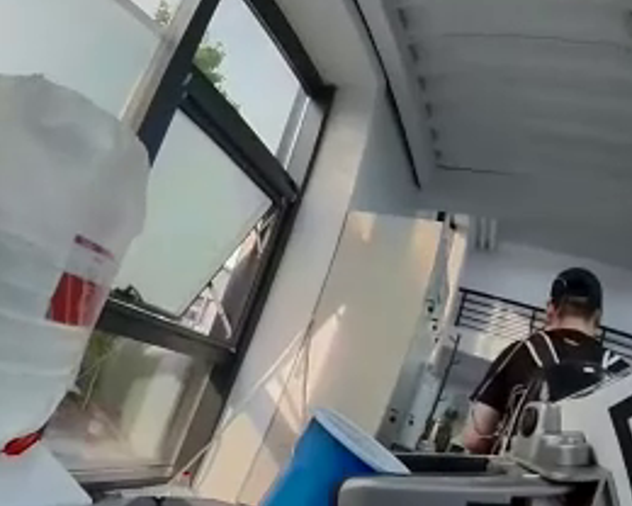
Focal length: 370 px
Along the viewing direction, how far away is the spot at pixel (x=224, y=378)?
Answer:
Roughly 63.2 in.
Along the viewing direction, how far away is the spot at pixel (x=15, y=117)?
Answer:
Roughly 11.2 in.
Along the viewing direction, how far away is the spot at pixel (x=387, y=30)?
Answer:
Roughly 71.2 in.
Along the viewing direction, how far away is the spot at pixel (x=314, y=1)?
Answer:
Roughly 63.4 in.
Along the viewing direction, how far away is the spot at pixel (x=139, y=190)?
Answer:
Roughly 17.3 in.
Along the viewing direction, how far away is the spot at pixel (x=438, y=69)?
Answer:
Roughly 88.7 in.
